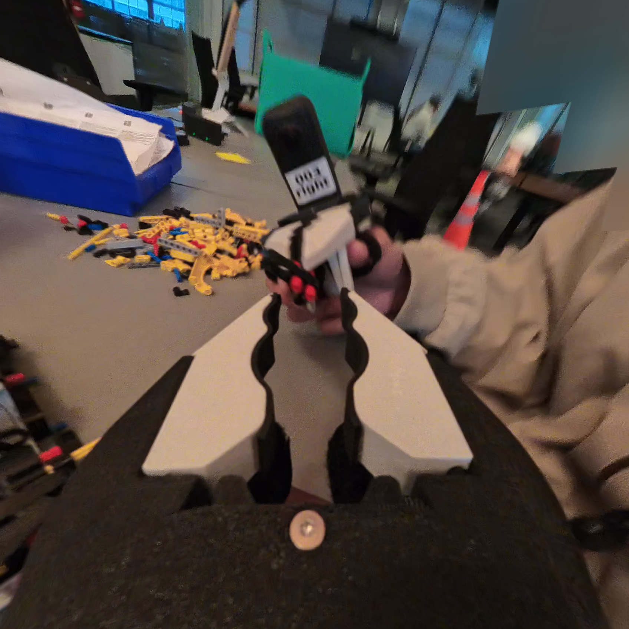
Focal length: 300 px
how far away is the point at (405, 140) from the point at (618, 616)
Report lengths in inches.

They're about 208.3 in apart.

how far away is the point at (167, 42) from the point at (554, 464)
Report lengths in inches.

They're about 279.3 in apart.

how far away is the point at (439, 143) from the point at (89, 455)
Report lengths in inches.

They're about 58.0 in apart.

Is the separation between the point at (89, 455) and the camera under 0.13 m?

yes

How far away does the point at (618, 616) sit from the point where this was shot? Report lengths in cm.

It's 17.4 cm away.

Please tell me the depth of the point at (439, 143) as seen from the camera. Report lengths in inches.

Its depth is about 48.3 in.

